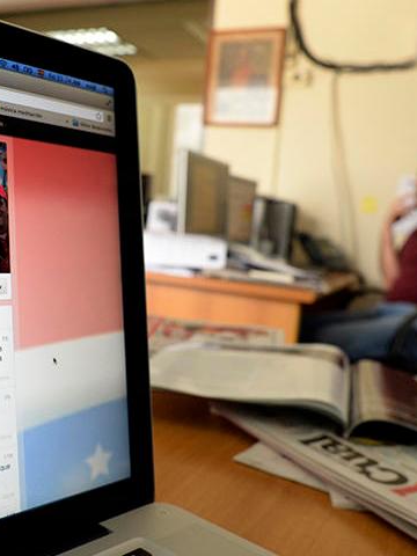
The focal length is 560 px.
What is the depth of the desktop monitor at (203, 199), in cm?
184.6
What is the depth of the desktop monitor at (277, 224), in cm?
259.8
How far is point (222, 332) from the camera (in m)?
0.983
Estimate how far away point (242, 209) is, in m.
2.342
